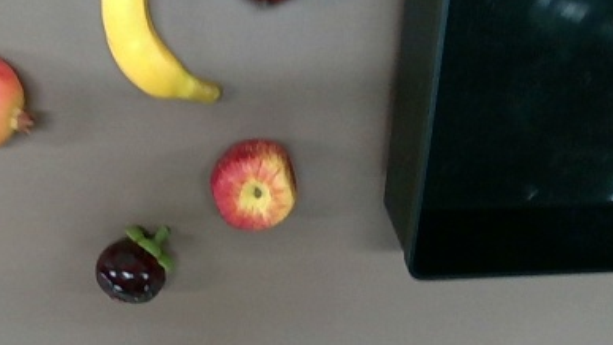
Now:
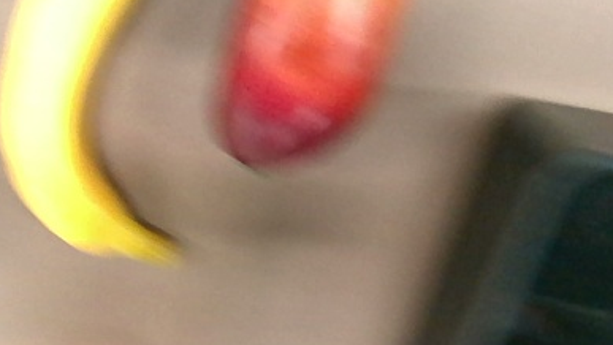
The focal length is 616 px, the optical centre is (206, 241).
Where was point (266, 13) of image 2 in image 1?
out of view
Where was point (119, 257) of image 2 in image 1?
[180, 111]
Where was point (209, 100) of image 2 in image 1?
out of view
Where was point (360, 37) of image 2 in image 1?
out of view
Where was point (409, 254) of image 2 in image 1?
[376, 57]
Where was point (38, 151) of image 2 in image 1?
[124, 22]
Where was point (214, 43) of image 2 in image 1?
out of view
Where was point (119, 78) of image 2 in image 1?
out of view
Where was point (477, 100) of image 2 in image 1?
out of view
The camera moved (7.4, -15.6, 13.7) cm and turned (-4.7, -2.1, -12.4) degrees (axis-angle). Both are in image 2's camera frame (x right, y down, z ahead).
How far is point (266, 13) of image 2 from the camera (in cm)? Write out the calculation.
In image 1: out of view, so can't triangulate
Depth by eye ~ 23.3 cm
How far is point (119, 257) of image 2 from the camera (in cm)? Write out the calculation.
In image 1: (180, 111)
Lens distortion: small
Without the rotation = (180, 111) rotated by (4.7, 2.1, 12.4) degrees = (237, 57)
Parallax in y = 57 - 257 = -200 px
Pixels from centre = 57 - 241 = -184 px
Depth = (focal length * move down - pixels from centre * move ahead) / parallax = (616 * (-15.6) - (-184) * 13.7) / (-200) = (-9609.6 - (-2520.8)) / (-200) = -7088.8 / (-200) = 35.4 cm
